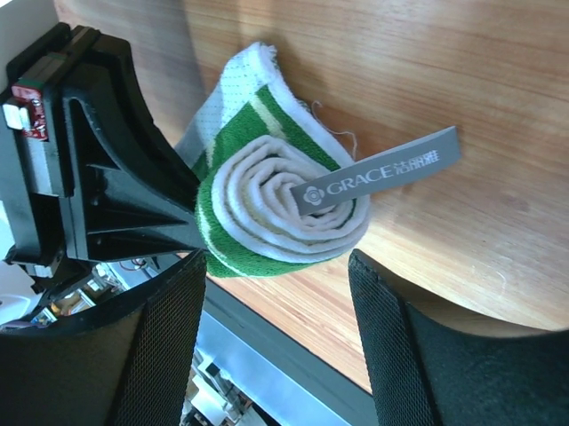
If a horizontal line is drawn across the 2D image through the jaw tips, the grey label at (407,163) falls above it.
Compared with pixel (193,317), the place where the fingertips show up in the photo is higher.
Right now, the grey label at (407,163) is 6.6 cm from the gripper tips.
